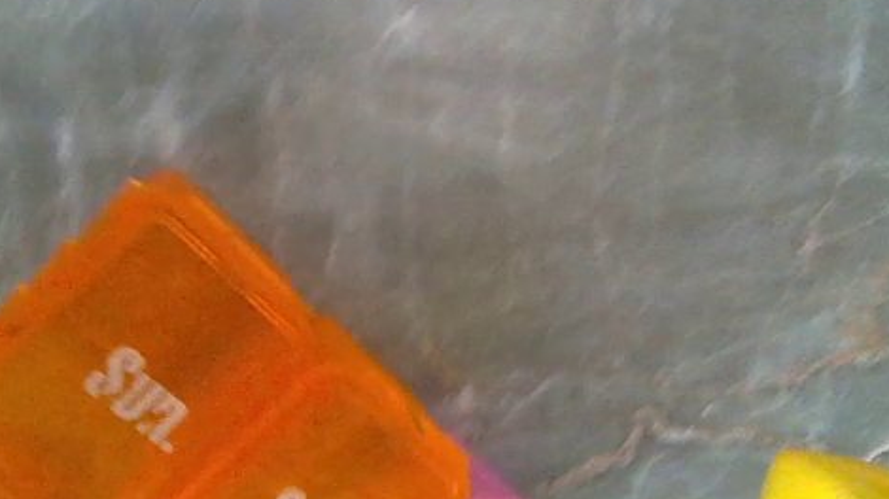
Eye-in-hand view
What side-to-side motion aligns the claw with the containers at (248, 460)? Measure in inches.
0.7 inches left
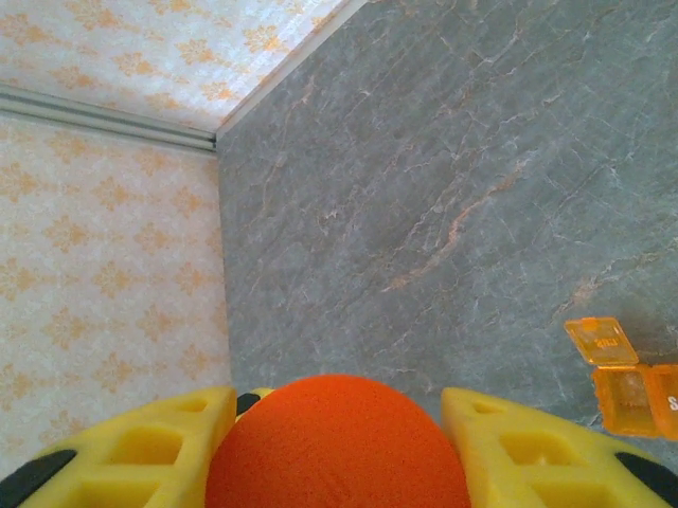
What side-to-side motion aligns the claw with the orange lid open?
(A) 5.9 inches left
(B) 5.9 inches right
B
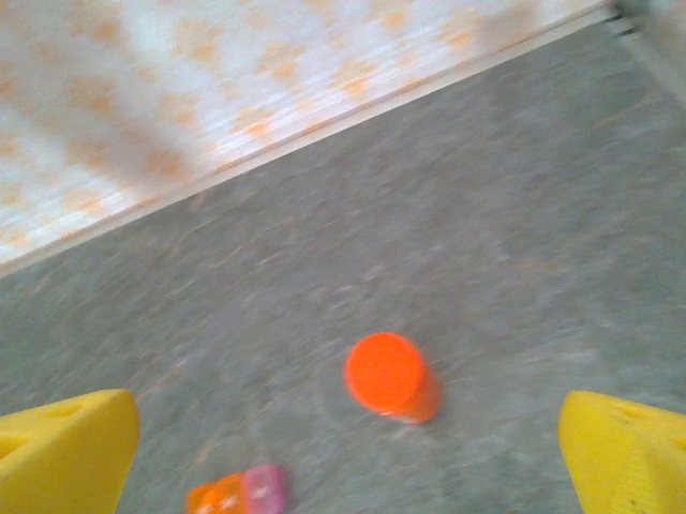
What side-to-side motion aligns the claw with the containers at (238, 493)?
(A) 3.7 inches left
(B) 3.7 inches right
A
